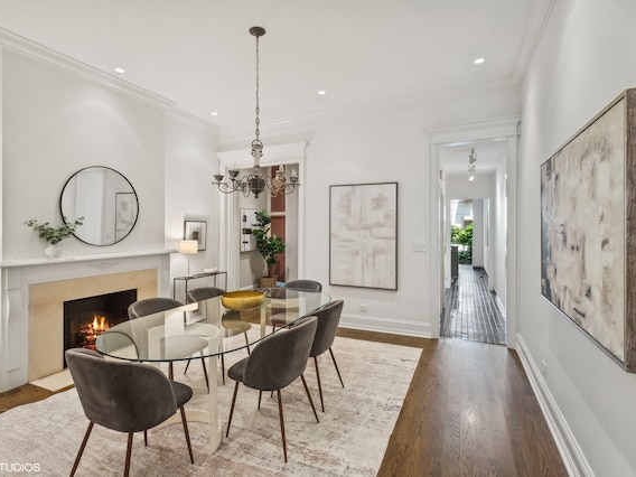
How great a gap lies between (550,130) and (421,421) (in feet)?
7.43

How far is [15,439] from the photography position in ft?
7.40

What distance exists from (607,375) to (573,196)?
0.89 metres

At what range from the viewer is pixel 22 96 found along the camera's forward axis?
3166 mm

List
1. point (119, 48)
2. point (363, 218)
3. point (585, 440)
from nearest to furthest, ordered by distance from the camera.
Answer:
point (585, 440), point (119, 48), point (363, 218)

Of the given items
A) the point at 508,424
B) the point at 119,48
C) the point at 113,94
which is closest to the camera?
the point at 508,424

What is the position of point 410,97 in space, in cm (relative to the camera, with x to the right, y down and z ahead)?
(116, -177, 457)

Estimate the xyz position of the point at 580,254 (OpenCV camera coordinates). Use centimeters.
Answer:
(130, 8, 182)

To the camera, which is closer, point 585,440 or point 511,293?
point 585,440

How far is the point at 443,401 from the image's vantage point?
2885 mm

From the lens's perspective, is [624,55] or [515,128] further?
[515,128]

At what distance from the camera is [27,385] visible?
10.3 feet

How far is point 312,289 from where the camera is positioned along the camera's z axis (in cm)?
395

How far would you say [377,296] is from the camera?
15.9 ft

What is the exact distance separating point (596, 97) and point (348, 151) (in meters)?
3.41

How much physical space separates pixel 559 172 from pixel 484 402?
71.2 inches

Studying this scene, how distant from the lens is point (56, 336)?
136 inches

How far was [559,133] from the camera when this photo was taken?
7.79 ft

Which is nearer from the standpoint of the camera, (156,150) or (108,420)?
(108,420)

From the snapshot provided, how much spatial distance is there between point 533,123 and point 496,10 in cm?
102

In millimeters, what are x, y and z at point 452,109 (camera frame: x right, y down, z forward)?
(1640, -1578, 4446)

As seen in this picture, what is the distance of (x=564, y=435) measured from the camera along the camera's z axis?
2203mm

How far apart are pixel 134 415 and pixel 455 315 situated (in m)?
5.15
